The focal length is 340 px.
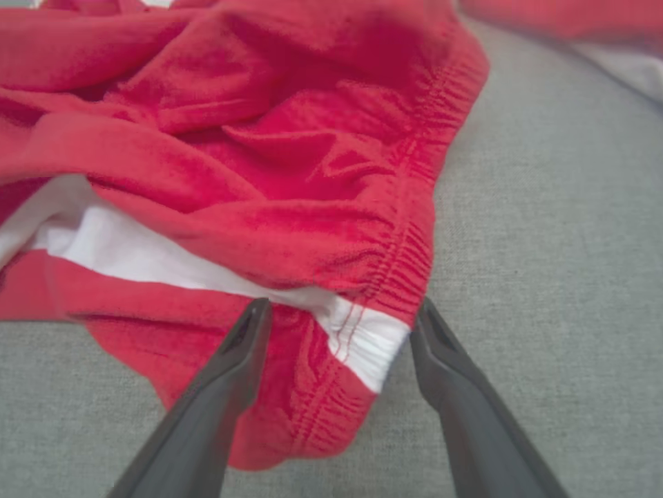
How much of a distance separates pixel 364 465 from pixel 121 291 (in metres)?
0.099

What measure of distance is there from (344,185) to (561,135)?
4.32 inches

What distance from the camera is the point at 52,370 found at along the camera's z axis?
4.82 inches

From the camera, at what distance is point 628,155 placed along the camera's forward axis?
5.75 inches

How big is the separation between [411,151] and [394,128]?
0.011m

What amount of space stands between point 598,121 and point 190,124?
18.5cm

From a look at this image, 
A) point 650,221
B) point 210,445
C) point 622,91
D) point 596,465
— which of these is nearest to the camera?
point 210,445

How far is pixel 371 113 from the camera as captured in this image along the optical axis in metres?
0.131

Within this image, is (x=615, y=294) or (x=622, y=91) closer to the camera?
(x=615, y=294)

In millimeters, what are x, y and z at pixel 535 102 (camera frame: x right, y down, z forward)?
(100, -72, 164)

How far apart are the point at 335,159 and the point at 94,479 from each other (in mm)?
135

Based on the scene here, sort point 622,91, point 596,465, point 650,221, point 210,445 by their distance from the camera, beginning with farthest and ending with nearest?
point 622,91 > point 650,221 > point 596,465 > point 210,445

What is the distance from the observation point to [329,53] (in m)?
0.122

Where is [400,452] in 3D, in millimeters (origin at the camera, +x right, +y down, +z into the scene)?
(22, 65, 108)

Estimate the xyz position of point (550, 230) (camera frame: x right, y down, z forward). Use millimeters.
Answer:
(84, -7, 130)

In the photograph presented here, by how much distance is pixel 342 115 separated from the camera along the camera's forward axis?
13.4 centimetres

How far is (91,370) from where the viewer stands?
122 millimetres

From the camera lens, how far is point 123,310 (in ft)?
0.367

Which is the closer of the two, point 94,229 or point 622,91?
point 94,229

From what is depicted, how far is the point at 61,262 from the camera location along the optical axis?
12.0 cm

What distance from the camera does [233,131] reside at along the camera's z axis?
13.7 cm

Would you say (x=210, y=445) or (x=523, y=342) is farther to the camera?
(x=523, y=342)

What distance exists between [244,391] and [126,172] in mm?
78
